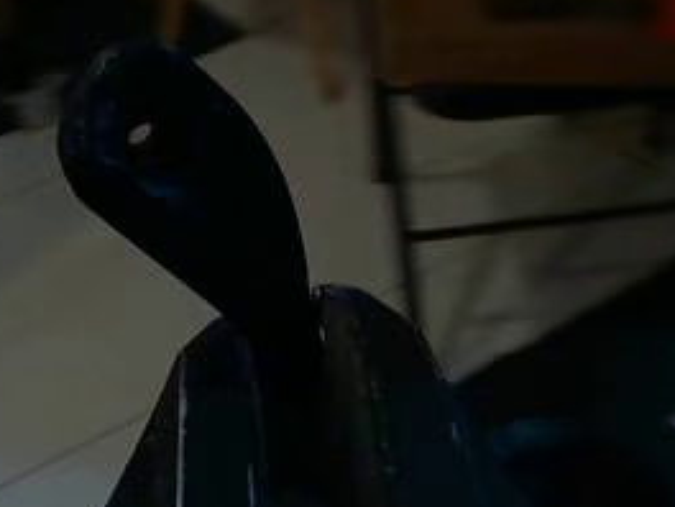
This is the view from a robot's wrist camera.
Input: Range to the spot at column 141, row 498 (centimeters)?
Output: About 7.6 cm.
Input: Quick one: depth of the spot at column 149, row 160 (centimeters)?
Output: About 8.5 cm.
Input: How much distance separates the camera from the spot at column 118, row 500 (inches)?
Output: About 3.3 in.
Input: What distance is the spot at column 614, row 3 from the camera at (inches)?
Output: About 33.8 in.
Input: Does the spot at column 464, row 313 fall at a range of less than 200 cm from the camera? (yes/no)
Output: Yes.
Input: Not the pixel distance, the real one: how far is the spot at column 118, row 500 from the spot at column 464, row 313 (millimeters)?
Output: About 1102 mm.
